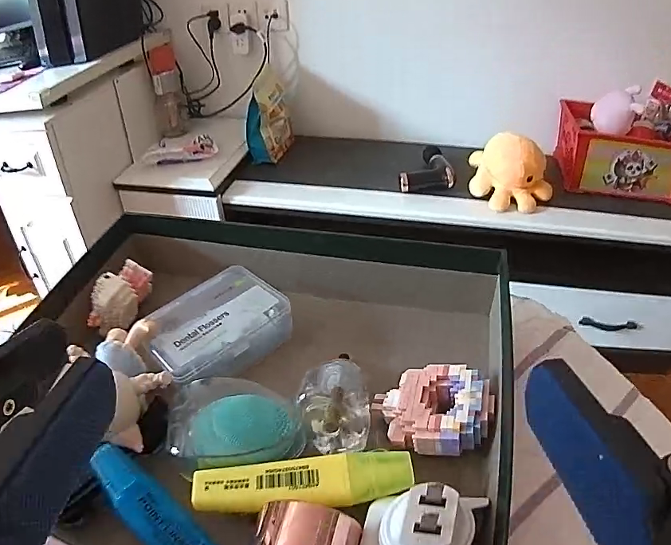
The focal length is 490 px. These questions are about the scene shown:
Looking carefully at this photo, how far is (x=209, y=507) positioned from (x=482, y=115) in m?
1.21

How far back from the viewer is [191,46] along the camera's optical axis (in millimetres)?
1230

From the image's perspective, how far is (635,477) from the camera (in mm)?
72

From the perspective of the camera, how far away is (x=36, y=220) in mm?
1057

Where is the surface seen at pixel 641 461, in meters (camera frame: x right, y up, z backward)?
(0.057, -0.037, -0.075)

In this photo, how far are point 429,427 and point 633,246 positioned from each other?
919 mm

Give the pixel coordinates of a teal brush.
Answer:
(237, 421)

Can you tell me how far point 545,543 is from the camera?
0.20 meters

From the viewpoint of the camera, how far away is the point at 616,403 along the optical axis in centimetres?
25.9

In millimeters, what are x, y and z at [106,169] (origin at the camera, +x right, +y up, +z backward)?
(-563, 245, -1097)

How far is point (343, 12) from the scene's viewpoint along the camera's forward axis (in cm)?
111.7

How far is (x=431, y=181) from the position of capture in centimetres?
105.1

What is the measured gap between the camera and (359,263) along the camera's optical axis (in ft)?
1.07

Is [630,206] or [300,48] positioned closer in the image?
[630,206]

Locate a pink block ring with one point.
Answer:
(439, 409)

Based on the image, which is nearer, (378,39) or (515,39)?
(515,39)

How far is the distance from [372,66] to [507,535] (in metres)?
1.21

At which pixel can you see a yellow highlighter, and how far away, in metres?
[304, 479], 0.207 metres

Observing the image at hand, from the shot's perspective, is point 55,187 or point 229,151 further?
point 229,151

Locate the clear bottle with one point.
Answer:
(336, 409)

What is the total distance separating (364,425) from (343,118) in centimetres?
116.6
